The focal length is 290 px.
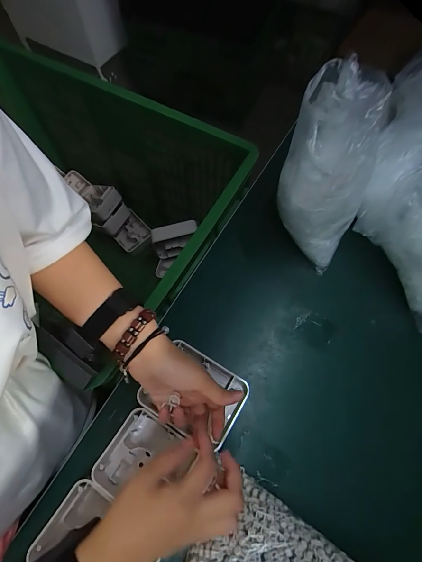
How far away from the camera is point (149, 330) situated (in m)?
0.294

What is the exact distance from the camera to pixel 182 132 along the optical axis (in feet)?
1.818

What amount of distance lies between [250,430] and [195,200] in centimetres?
52.7

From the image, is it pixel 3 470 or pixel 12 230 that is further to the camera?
pixel 3 470

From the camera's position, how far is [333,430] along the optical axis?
1.487ft

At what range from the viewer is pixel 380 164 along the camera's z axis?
469mm

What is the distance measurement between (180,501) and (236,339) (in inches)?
9.80

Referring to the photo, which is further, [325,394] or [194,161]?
[194,161]

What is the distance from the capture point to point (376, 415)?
442mm

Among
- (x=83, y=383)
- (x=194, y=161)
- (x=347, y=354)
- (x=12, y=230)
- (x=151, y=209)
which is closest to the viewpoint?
(x=12, y=230)

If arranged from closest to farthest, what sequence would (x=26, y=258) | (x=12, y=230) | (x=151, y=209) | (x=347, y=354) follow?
(x=12, y=230) < (x=26, y=258) < (x=347, y=354) < (x=151, y=209)

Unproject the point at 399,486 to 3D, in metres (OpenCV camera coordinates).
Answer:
(0.265, 0.289, 0.409)

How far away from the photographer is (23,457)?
12.05 inches

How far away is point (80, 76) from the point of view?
1.887 ft

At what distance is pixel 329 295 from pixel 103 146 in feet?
2.002

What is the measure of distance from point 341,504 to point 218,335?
0.971ft

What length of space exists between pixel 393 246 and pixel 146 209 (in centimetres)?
64.5

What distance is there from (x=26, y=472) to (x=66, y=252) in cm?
24.3

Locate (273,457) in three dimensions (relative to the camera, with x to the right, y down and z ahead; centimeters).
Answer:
(8.4, 23.8, 39.2)

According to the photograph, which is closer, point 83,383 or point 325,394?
point 83,383

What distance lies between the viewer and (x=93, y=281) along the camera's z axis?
292 mm

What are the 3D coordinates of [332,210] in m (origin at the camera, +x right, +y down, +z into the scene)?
(0.168, -0.097, 0.402)

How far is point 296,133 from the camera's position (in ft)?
1.347
